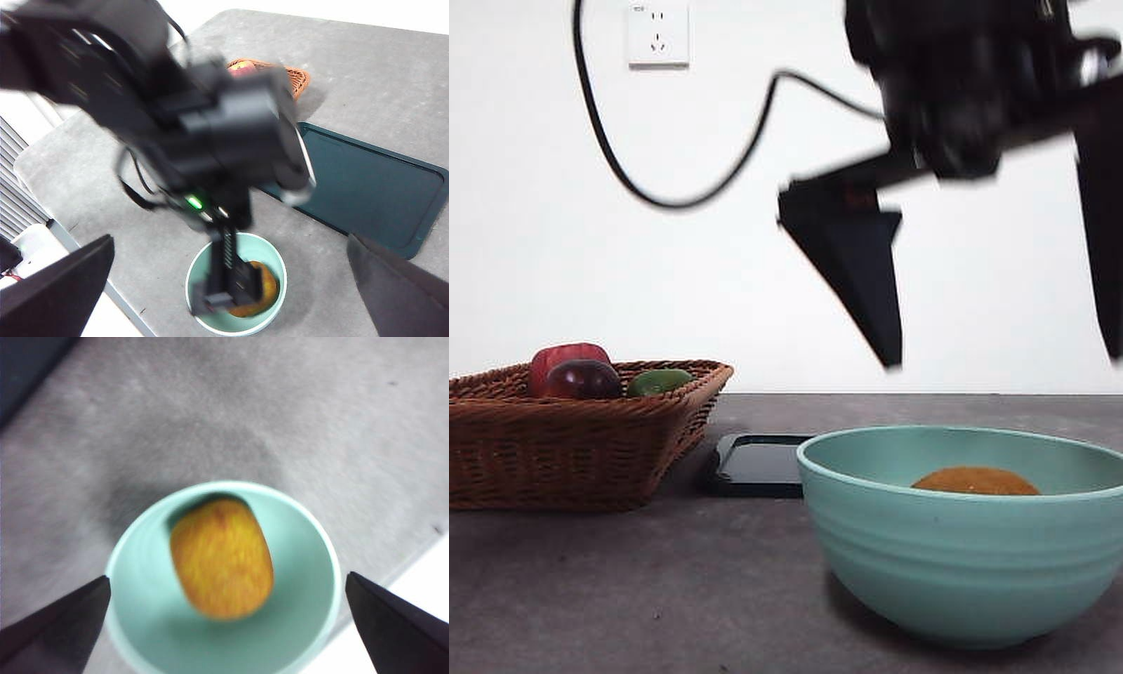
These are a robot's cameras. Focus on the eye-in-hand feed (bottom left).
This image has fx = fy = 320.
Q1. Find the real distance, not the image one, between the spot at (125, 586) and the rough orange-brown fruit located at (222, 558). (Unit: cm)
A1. 5.7 cm

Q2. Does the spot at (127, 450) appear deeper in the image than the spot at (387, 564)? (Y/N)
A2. N

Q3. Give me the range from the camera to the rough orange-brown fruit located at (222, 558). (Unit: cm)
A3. 17.0 cm

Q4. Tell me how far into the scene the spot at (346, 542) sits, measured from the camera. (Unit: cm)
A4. 22.2 cm

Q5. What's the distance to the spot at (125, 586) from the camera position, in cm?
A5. 17.6 cm

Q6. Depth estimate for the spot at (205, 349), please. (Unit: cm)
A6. 18.5 cm

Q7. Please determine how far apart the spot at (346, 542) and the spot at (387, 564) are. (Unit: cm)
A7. 3.5 cm

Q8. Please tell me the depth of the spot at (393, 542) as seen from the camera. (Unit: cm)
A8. 22.5 cm

